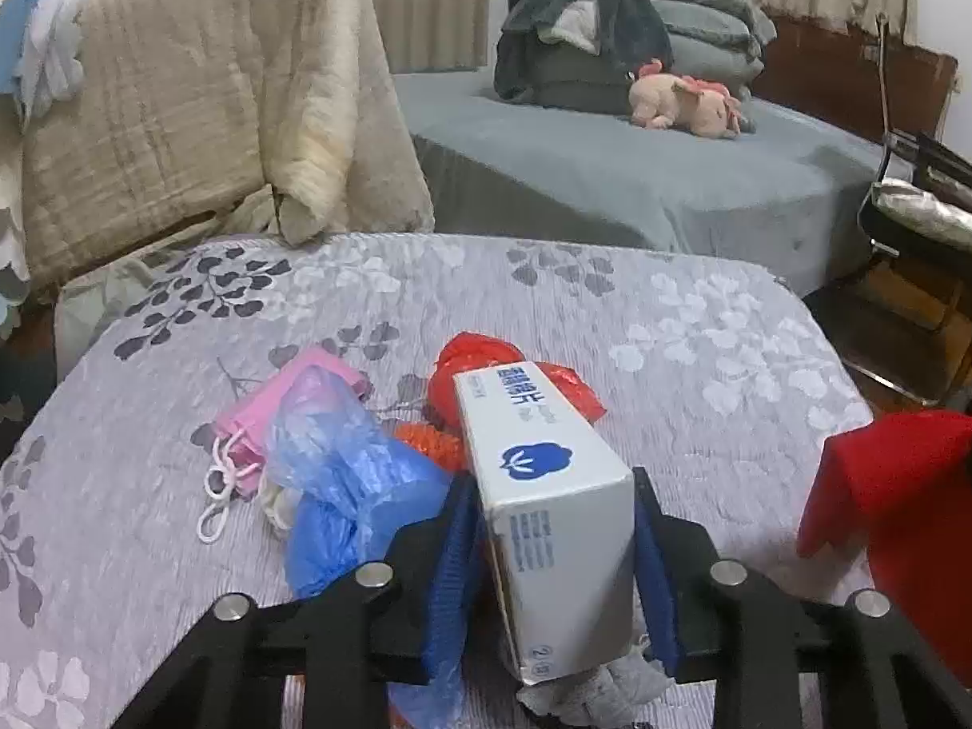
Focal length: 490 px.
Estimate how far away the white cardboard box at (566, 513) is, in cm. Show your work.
Real size ≈ 3.0 cm
Edges: (487, 530), (633, 500)
Size in pixels = sqrt((633 - 487)^2 + (530 - 500)^2) = 149 px
Distance = focal length * real size / size in pixels = 490 * 3.0 / 149 = 9.9 cm
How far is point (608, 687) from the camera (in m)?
0.12
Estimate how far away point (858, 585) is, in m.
0.18
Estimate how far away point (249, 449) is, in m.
0.20
